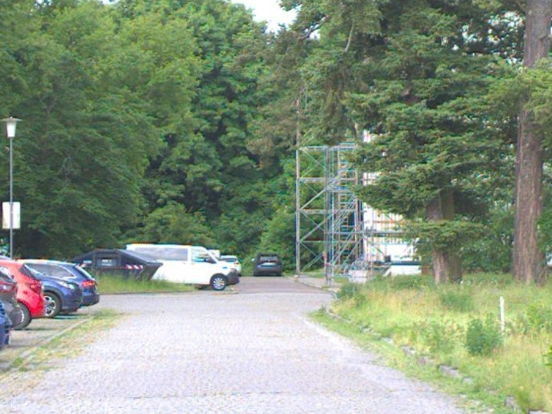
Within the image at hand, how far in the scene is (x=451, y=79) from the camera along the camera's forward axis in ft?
261

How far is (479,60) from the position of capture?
261 ft

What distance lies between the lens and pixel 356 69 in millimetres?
79482

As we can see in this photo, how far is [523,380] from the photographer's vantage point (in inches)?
1204

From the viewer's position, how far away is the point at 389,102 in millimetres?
78835

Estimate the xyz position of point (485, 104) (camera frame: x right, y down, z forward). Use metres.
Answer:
(5.99, -2.93, 78.34)

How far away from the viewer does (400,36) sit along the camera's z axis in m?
77.5

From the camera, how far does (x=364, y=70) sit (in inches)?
3151

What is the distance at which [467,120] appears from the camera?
78.7 metres

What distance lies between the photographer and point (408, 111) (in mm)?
78792
